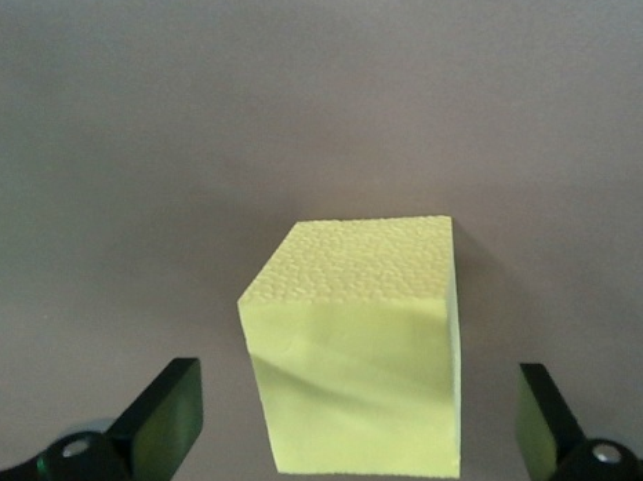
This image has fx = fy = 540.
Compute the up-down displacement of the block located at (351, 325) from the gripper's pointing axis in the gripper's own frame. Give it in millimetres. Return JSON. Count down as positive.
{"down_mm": -28}
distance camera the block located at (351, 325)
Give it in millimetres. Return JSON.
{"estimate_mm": 141}
